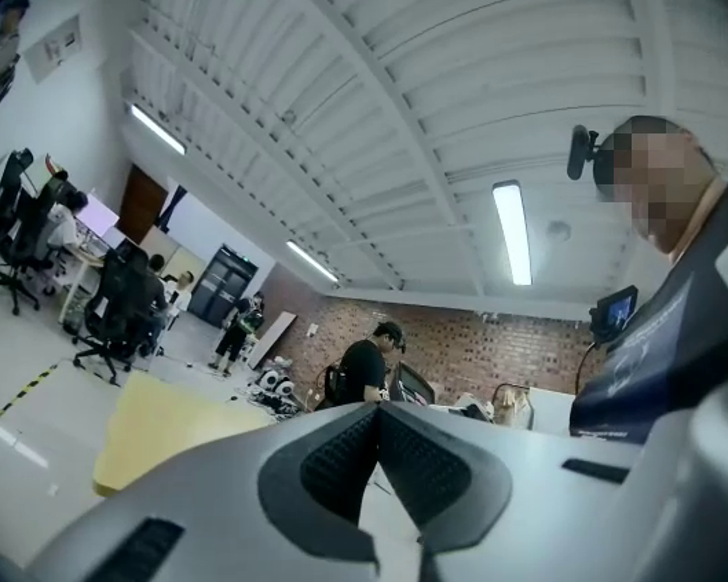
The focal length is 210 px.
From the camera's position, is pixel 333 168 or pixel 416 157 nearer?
pixel 416 157

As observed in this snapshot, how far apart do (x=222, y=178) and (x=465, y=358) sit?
13.899 feet

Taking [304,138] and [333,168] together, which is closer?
[304,138]

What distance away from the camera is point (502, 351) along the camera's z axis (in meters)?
1.948

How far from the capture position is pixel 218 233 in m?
6.288

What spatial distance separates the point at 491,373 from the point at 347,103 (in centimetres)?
281.1

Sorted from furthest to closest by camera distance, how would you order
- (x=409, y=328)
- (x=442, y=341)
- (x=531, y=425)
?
(x=409, y=328) > (x=442, y=341) > (x=531, y=425)

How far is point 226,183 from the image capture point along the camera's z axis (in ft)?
9.009

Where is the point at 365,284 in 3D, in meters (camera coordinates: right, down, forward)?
(0.027, -0.139, 4.187)

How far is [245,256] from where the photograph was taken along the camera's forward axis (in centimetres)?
710.2

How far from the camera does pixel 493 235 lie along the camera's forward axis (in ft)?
5.995

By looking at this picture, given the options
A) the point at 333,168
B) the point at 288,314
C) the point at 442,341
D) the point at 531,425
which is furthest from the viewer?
the point at 288,314

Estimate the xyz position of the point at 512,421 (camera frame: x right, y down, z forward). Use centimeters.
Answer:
(113.9, 100.4, 122.7)

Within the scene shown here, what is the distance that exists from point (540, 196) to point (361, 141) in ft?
4.971

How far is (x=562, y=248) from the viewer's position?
1.481m

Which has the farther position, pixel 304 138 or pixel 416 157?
pixel 304 138

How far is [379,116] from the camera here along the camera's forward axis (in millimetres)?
1309

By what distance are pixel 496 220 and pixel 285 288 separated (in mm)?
6224

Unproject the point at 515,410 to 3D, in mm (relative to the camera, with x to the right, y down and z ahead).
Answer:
(1183, 937, 1270)

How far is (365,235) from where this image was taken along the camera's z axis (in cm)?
280.4

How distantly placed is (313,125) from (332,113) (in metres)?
0.255

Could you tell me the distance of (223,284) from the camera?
671.9 cm

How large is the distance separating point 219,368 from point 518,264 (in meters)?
4.207
